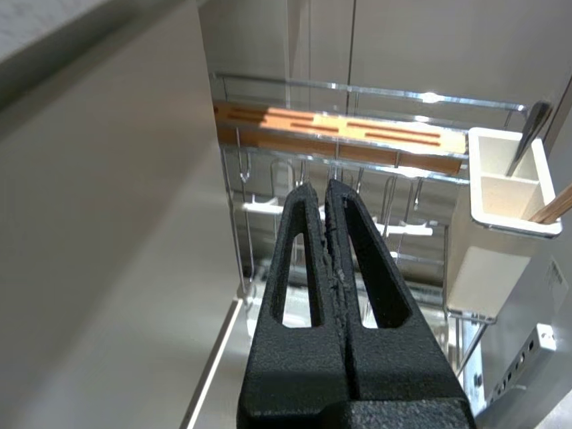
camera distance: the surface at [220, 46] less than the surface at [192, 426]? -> No
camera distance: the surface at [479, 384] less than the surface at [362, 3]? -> No
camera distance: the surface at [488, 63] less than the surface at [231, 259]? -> No
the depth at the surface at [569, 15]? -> 57.2 cm
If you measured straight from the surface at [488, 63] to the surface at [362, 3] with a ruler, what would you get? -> 20.6 cm
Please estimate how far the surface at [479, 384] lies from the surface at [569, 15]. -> 58.4 cm
